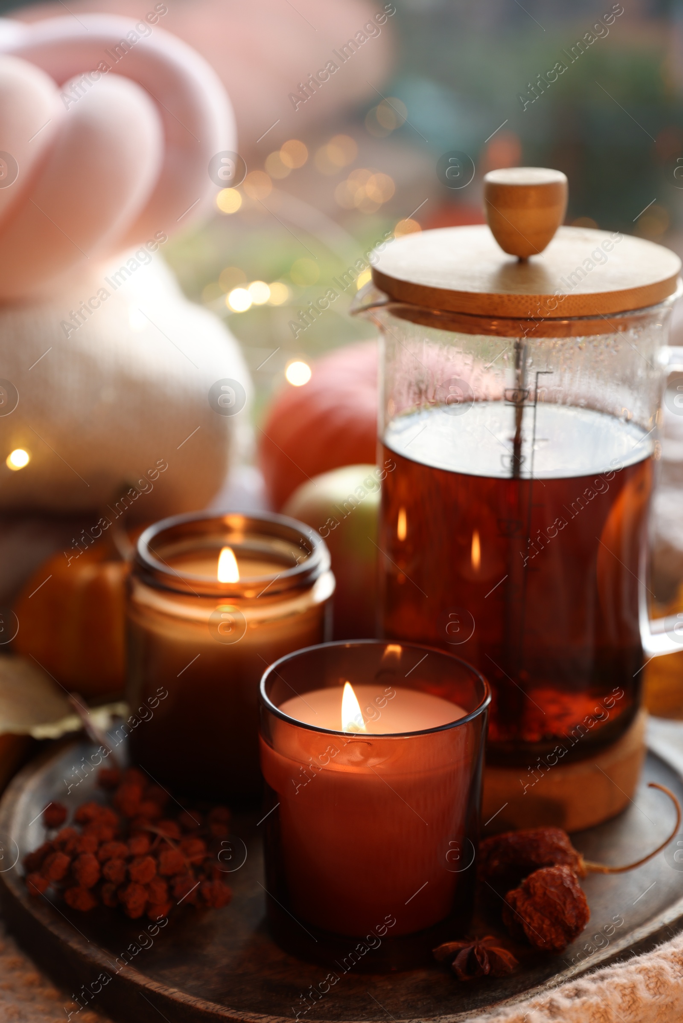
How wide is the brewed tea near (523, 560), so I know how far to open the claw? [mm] ~88 millimeters
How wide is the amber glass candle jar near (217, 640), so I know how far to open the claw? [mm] ~67 millimeters
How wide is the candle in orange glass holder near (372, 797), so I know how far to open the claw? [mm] ~63 millimeters
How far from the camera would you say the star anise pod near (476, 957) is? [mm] ~480 millimeters
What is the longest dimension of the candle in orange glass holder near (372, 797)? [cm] ~9.6 centimeters
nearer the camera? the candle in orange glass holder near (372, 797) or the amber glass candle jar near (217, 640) The candle in orange glass holder
